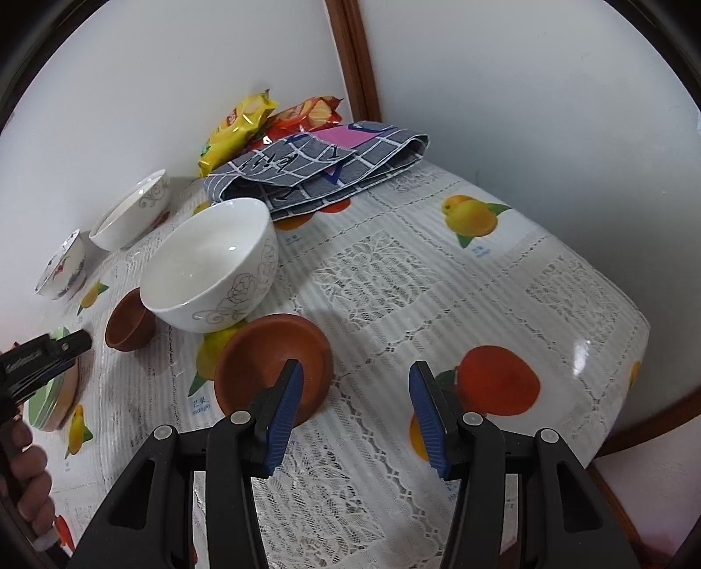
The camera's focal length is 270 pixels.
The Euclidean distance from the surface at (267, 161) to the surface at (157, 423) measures 322 millimetres.
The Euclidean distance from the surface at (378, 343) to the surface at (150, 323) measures 208 millimetres.
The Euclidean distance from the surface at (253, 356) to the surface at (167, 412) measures 97 millimetres.
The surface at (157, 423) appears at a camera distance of 149 millimetres.
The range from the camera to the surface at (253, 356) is 154 millimetres.
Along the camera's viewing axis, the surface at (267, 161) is 309 millimetres out.
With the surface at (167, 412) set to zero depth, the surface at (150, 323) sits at 42 millimetres.
